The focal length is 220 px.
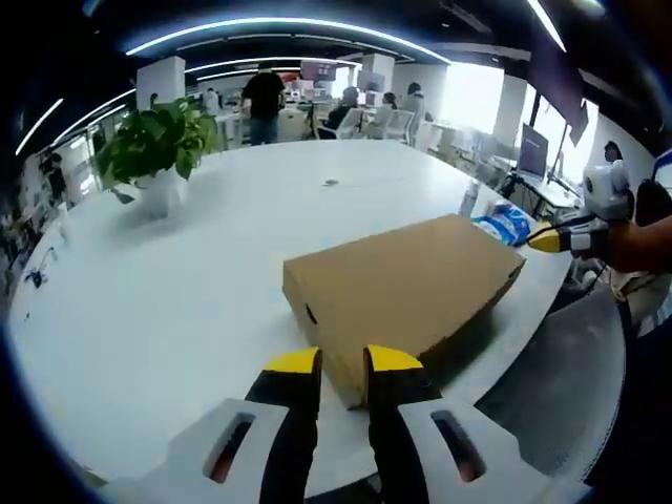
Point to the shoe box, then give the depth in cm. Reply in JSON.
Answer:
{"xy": [404, 287], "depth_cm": 20.2}

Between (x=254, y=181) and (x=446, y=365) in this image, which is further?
(x=254, y=181)

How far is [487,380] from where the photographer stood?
21.3 centimetres

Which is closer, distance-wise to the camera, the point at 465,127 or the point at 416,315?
the point at 416,315

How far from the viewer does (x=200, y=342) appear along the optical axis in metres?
0.228

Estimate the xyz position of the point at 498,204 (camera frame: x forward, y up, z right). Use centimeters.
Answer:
(51.0, 13.0, 43.7)

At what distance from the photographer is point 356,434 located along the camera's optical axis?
0.171 meters

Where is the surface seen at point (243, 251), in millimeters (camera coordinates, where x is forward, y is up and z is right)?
(372, -3, -183)

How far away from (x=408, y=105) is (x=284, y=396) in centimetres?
381.9

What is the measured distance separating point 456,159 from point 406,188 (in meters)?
4.386

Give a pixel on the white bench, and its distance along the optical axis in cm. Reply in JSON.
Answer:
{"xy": [189, 284], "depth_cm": 29.8}

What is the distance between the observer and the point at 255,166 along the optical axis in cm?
71.2

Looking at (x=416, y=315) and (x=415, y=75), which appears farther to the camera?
(x=415, y=75)

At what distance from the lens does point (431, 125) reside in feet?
12.265

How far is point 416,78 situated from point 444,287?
6498mm

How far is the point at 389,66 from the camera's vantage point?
4565 millimetres

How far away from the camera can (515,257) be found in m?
0.260

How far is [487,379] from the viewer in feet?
0.703

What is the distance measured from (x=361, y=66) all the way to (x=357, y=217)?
6755 millimetres
